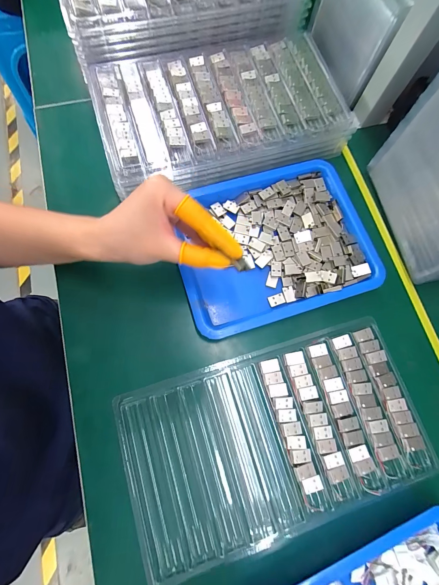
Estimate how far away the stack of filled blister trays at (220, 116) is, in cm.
34.3
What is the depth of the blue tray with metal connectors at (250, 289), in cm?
31.0
